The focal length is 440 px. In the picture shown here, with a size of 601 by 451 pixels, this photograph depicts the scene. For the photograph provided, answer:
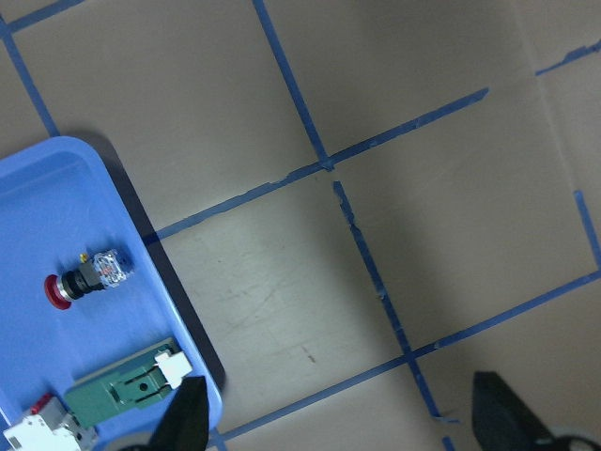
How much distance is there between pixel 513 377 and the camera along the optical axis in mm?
503

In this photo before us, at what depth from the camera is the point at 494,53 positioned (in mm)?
444

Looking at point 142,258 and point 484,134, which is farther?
point 484,134

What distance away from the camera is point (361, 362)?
49.1 cm

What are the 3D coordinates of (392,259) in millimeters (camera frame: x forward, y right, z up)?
(474, 98, -35)

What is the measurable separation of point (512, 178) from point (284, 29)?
0.284 m

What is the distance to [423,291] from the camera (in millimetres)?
481

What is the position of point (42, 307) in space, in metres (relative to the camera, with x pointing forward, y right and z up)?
(0.460, -0.276, -0.085)

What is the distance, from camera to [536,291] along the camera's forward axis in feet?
1.600

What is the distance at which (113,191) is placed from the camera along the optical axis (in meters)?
0.417

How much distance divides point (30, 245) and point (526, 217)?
526 millimetres

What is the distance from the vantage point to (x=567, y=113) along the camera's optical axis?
18.02 inches

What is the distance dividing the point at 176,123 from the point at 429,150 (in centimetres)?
26.2

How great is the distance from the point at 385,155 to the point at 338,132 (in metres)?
0.055

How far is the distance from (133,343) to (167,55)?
30.2 centimetres

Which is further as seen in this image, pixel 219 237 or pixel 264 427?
pixel 264 427

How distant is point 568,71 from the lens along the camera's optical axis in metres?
0.451

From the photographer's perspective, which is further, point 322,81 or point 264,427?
point 264,427

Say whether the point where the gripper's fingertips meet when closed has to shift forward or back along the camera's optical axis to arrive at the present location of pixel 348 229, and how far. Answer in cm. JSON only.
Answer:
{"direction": "forward", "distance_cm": 30.6}

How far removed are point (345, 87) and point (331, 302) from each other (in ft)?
0.744

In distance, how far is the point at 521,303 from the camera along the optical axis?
489 millimetres

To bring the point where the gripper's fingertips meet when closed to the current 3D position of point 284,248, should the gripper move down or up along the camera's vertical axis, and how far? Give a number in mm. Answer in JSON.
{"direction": "up", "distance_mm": 35}

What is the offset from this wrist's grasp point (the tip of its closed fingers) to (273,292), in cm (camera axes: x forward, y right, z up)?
(31.2, -4.4, -1.4)

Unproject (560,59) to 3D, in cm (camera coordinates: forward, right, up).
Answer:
(44.9, 26.6, 17.3)

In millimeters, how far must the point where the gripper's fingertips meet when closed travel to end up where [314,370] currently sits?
345
